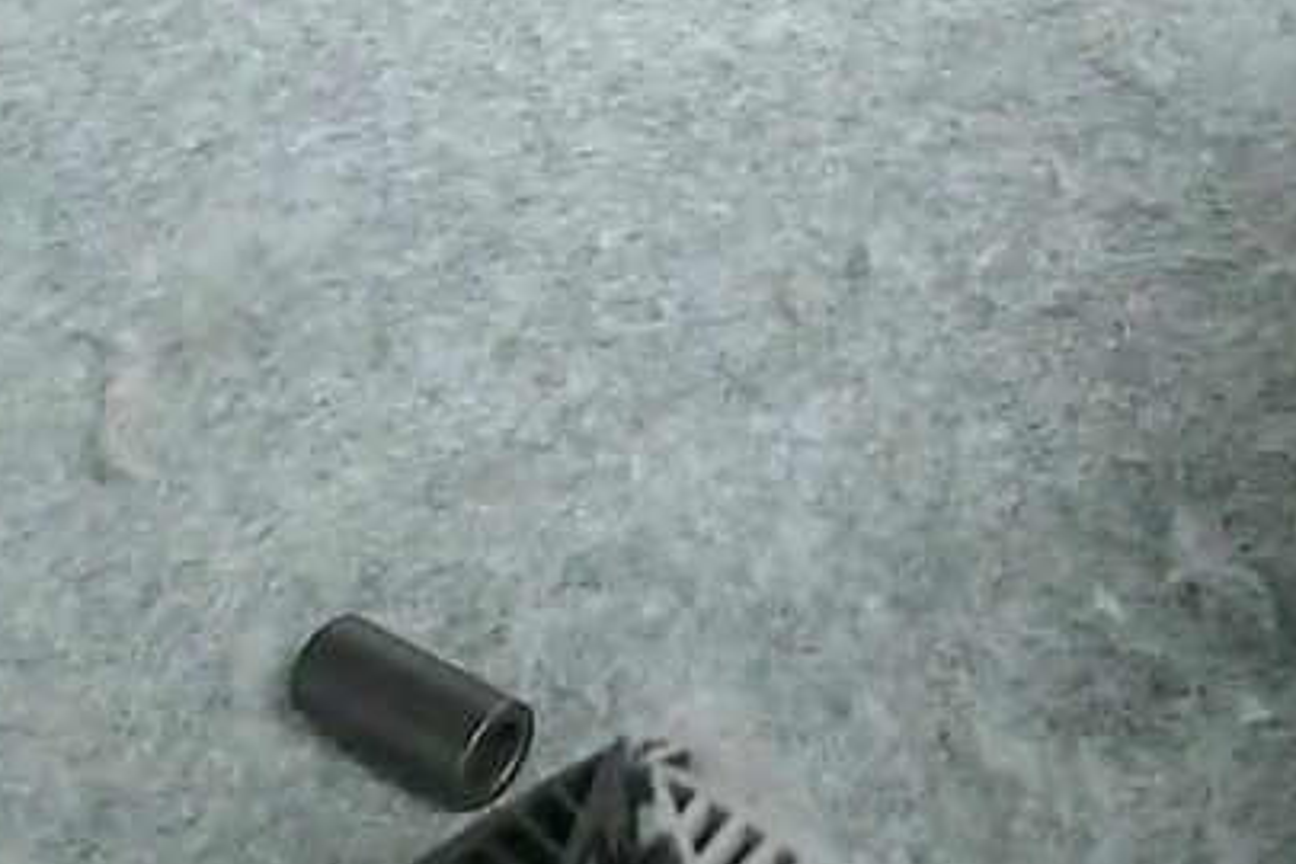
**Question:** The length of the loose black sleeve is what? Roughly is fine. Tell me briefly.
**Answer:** Best guess, 4 cm.

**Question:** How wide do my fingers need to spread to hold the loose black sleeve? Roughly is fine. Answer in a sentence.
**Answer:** That'd be about 2 cm.

